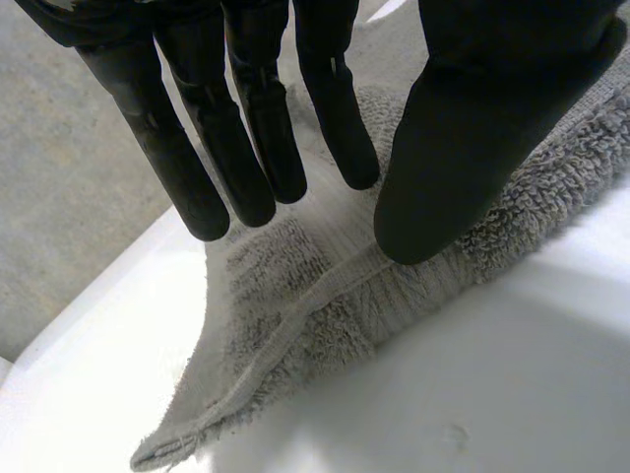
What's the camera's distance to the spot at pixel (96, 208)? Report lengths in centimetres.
55.1 cm
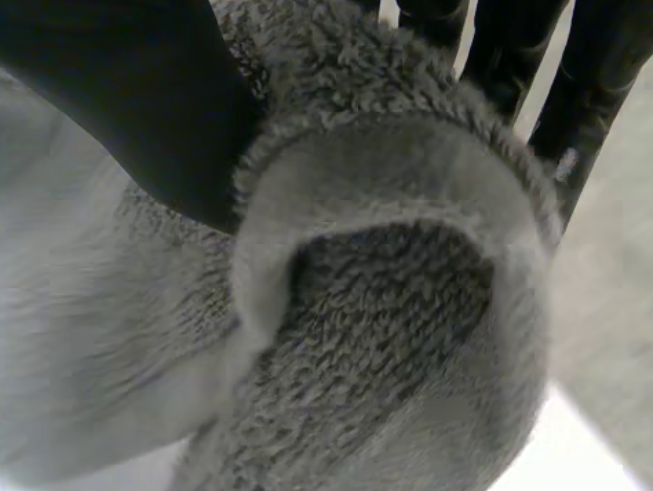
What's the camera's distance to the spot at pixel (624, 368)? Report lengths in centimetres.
56.9 cm
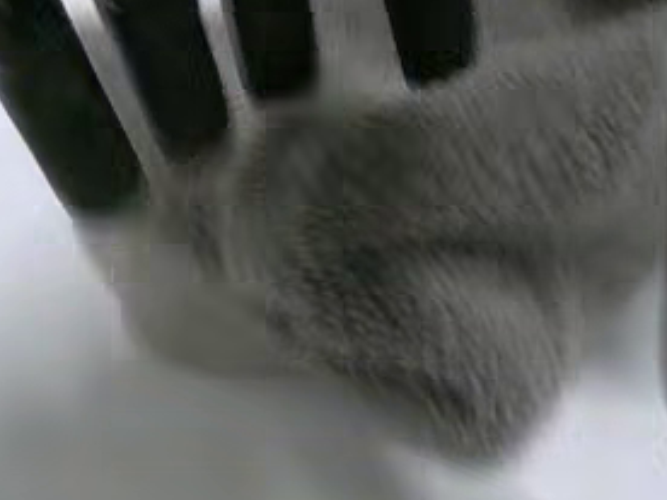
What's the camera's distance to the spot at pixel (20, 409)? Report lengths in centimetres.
32.2 cm
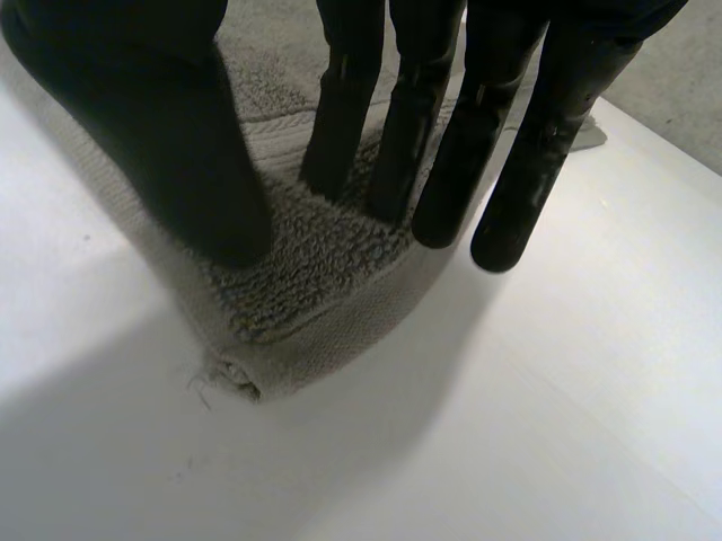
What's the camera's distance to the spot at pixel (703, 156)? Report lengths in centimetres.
53.1 cm
